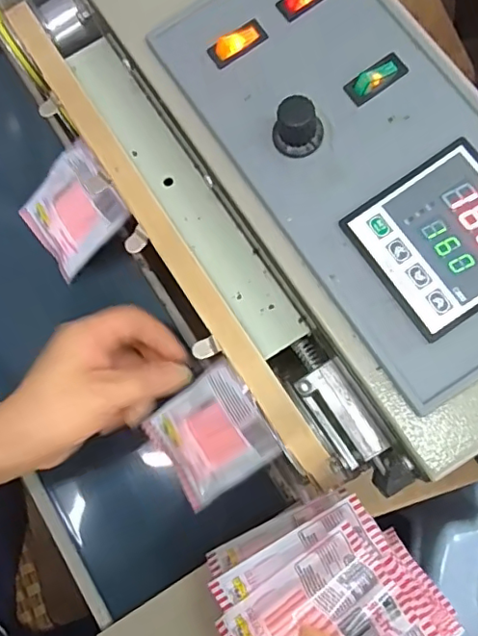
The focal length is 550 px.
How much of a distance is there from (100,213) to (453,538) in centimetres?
47.8

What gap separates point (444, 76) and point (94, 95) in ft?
0.68

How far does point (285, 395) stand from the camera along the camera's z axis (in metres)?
0.28

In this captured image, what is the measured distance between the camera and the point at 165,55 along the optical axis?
300 millimetres

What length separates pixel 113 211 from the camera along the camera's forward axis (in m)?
0.38

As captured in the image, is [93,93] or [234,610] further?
[93,93]

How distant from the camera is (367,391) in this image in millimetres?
249

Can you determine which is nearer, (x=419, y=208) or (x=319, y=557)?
(x=419, y=208)

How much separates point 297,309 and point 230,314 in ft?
0.12

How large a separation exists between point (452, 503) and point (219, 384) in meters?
0.39

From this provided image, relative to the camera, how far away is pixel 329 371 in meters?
0.29

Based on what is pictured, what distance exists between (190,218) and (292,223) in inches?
2.80

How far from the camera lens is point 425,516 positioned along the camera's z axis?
23.97 inches

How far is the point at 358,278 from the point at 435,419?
2.85 inches

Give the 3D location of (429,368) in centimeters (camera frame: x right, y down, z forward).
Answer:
(8.5, 2.3, 24.0)

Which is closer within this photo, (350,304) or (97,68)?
(350,304)

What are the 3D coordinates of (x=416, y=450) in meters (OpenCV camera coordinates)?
(0.079, 0.059, 0.239)

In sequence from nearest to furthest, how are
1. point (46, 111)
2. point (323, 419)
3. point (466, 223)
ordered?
point (466, 223), point (323, 419), point (46, 111)

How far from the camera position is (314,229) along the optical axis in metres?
0.26

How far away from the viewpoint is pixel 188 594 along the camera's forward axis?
0.34m

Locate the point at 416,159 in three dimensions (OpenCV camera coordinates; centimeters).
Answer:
(8.5, -7.5, 26.1)

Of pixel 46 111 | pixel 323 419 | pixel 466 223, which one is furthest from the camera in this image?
pixel 46 111

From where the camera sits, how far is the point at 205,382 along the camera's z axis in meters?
0.35
